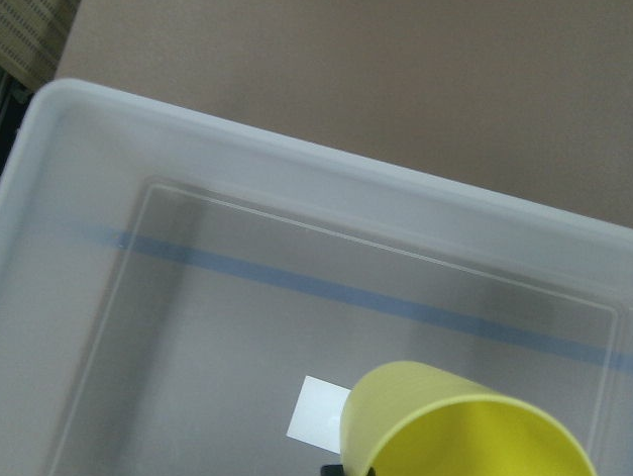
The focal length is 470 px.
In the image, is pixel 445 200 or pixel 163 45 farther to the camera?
pixel 163 45

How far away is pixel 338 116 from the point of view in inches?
11.54

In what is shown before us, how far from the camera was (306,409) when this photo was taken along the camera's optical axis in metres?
0.267

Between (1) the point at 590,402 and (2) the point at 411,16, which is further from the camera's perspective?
(2) the point at 411,16

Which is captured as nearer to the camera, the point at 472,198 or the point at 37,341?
the point at 472,198

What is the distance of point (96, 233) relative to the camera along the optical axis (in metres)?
0.253

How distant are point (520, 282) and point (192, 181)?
0.205m

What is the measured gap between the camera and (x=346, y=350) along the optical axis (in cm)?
27.2

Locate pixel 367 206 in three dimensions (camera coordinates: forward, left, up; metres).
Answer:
(0.241, -0.026, 0.016)

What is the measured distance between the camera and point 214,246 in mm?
279

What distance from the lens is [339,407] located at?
267 mm

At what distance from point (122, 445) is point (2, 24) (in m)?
0.961

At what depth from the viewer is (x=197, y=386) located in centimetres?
26.7

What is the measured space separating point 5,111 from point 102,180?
42.06 inches

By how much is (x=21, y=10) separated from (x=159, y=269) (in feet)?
3.062

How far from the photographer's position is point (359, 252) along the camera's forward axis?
28.0cm

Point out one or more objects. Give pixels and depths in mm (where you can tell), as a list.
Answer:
- yellow cup (465, 431)
- box (295, 157): 191 mm

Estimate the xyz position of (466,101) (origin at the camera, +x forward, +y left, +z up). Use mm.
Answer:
(296, -94, 86)
